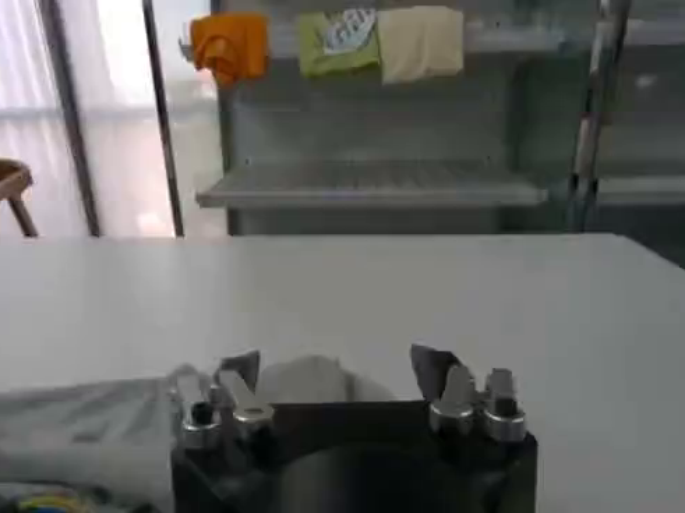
Of the two, the grey cloth @ [57, 418] and the spot at pixel [142, 227], the one nearest the camera is the grey cloth @ [57, 418].
The camera is separated from the spot at pixel [670, 188] by 1183 mm.
Seen from the camera, of the spot at pixel [434, 36] and the spot at pixel [438, 169] the further one is the spot at pixel [438, 169].
